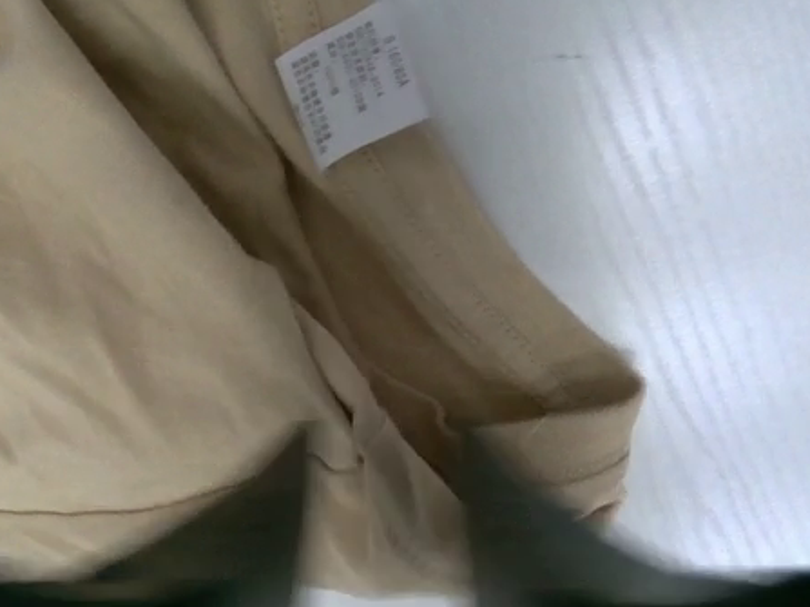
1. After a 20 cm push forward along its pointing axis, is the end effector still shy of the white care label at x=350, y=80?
No
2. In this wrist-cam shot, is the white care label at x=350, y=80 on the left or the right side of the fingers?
Left
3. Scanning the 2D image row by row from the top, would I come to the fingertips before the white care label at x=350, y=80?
No
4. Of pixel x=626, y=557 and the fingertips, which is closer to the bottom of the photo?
Pixel x=626, y=557
